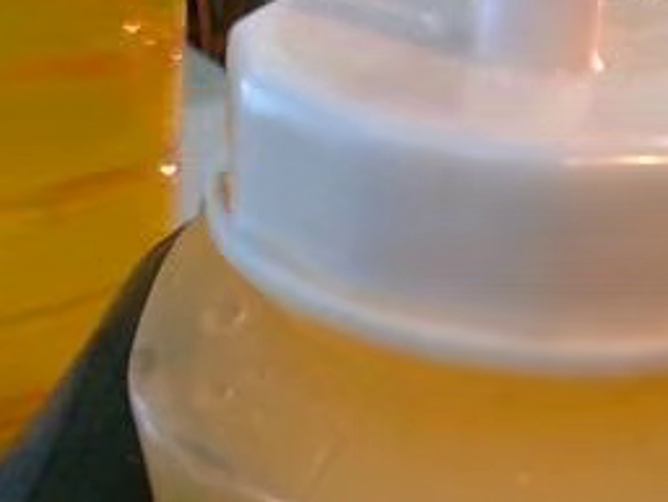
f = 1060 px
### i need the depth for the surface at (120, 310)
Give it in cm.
7.2

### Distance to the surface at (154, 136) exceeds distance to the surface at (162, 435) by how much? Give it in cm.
8.6

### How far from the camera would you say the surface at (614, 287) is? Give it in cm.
5.5

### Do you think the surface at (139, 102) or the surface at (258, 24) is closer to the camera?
surface at (258, 24)

